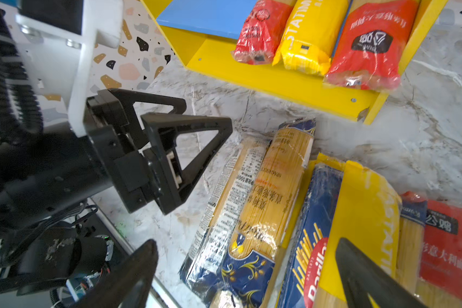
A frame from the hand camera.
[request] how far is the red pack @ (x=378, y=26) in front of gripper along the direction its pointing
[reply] ~6.7 in
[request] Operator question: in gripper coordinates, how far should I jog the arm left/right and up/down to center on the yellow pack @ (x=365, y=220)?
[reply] Right: 5.8 in; down: 3.6 in
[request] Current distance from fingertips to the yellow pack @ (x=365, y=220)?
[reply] ~7.8 in
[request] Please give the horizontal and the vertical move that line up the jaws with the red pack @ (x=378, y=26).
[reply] Right: 5.8 in; up: 4.2 in
